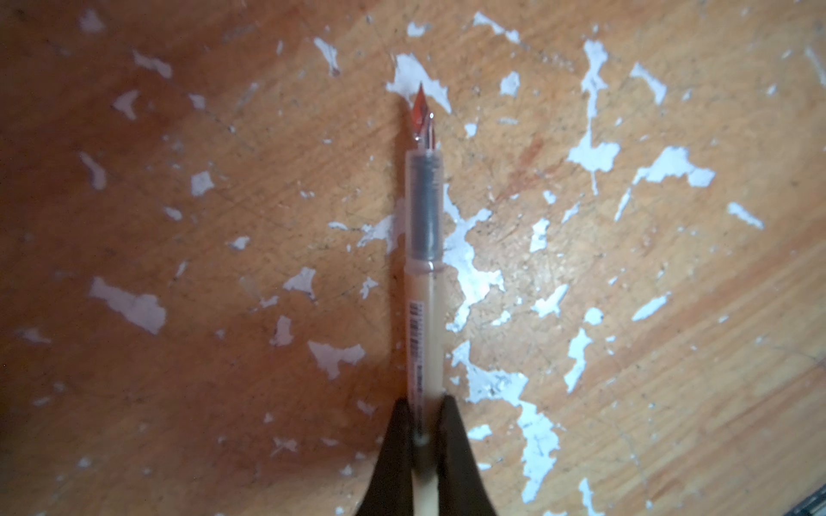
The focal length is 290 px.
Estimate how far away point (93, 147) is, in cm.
7.2
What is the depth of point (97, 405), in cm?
8.2
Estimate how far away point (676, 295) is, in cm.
10.8
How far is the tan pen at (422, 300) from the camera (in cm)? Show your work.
True size ≈ 1.0 cm
Edge pixels: (406, 300), (443, 300)
Apparent size = 443 - 406 = 37 px
Distance = focal length × true size / apparent size = 290 × 1.0 / 37 = 7.8 cm
